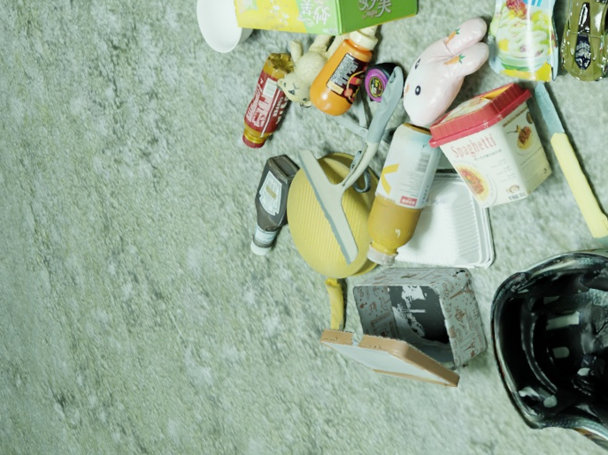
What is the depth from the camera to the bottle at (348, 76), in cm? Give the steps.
Opposite edges: (374, 25), (328, 115)
True size parallel to the image plane ≈ 14.5 cm
Size in pixels = √((374 − 328)² + (115 − 25)²) = 101 px
Focal length ≈ 810 px
Distance from the camera = focal length × true size ÷ size in pixels = 810 × 14.5 ÷ 101 = 116.3 cm
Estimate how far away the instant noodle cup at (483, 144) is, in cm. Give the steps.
Opposite edges: (473, 97), (510, 202)
True size parallel to the image plane ≈ 13.8 cm
Size in pixels = √((510 − 473)² + (202 − 97)²) = 111 px
Distance from the camera = focal length × true size ÷ size in pixels = 810 × 13.8 ÷ 111 = 100.7 cm
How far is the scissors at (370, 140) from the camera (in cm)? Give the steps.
Opposite edges: (398, 81), (347, 188)
True size parallel to the image plane ≈ 17.5 cm
Size in pixels = √((398 − 347)² + (188 − 81)²) = 119 px
Distance from the camera = focal length × true size ÷ size in pixels = 810 × 17.5 ÷ 119 = 119.1 cm
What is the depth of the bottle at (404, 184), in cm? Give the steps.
Opposite edges: (423, 128), (380, 264)
True size parallel to the image plane ≈ 19.1 cm
Size in pixels = √((423 − 380)² + (264 − 128)²) = 143 px
Distance from the camera = focal length × true size ÷ size in pixels = 810 × 19.1 ÷ 143 = 108.2 cm
